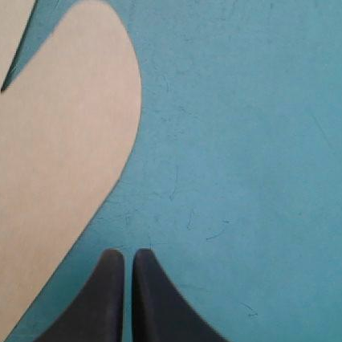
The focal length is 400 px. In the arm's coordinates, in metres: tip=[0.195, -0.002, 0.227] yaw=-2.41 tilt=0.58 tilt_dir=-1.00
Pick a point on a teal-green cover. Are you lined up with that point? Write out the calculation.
Teal-green cover: at (251, 120)
Where the gripper would land: (99, 266)
Error right in the picture ≈ 0.112 m
Error up in the picture ≈ 0.109 m
Picture right, in the arm's axes = (cos(yaw), sin(yaw)) = (cos(-2.41), sin(-2.41)) = (-0.744, -0.668)
Picture up, in the arm's axes = (-sin(yaw), cos(yaw)) = (0.668, -0.744)
Move = error right * picture right + error up * picture up = 0.112 * (-0.744, -0.668) + 0.109 * (0.668, -0.744) = (-0.011, -0.156) m
New position = tip + move = (0.195, -0.002) + (-0.011, -0.156) = (0.184, -0.158) m
Distance to move = sqrt((-0.011)^2 + (-0.156)^2) = 0.156 m
Lined up (within 0.02 m)? 0.156 >= 0.02, so no
